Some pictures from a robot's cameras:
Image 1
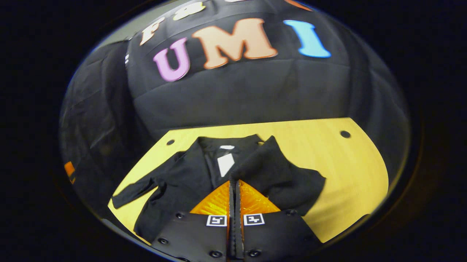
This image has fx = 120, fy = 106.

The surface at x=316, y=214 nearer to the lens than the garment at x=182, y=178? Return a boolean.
true
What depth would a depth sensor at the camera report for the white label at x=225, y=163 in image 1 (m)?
~0.356 m
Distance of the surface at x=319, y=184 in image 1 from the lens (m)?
~0.214 m
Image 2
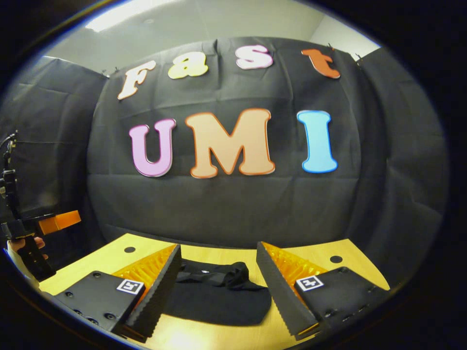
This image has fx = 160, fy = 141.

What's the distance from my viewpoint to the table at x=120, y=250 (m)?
~0.484 m
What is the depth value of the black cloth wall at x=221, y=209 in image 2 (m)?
~0.697 m
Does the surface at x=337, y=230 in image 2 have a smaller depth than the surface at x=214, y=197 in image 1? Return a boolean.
false
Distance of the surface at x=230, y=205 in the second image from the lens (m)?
~0.693 m
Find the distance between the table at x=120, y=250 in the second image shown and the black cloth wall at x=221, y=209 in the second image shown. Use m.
~0.514 m
